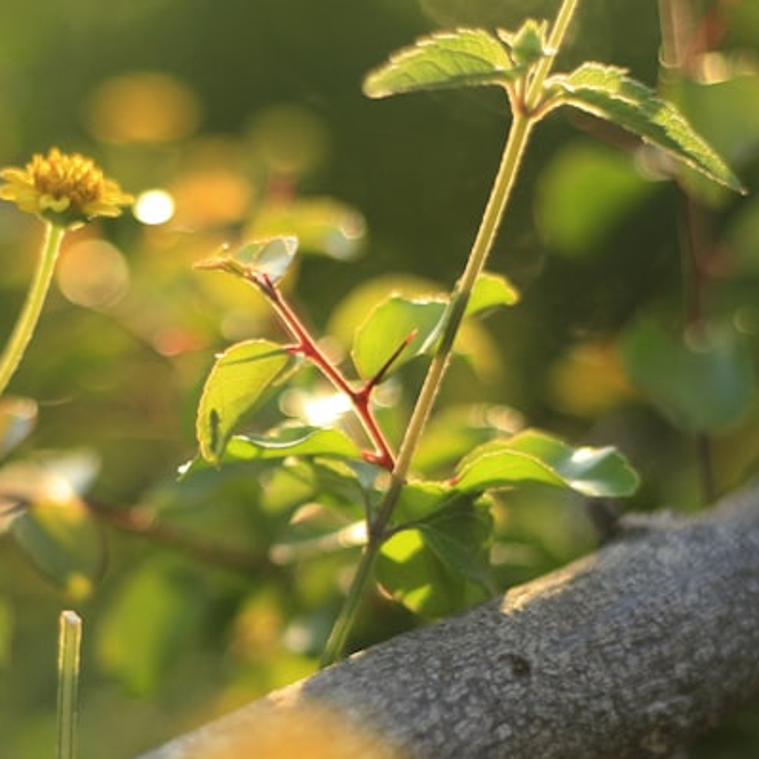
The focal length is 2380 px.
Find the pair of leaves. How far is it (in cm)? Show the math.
Position in the image: (556, 90)
Endpoints: (396, 52), (742, 185)
Size in the image = √((742 − 396)² + (185 − 52)²) = 371 px
True size ≈ 4.9 cm
Depth = focal length × true size ÷ size in the image = 2380 × 4.9 ÷ 371 = 31.4 cm
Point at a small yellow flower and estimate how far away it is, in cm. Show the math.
Position in the image: (63, 189)
Endpoints: (0, 179), (132, 200)
Size in the image = √((132 − 0)² + (200 − 179)²) = 134 px
True size ≈ 2.0 cm
Depth = focal length × true size ÷ size in the image = 2380 × 2.0 ÷ 134 = 35.5 cm
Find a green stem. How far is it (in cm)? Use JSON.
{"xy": [16, 335], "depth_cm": 35.4}
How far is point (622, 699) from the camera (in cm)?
32.5
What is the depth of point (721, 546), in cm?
35.0
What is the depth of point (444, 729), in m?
0.31
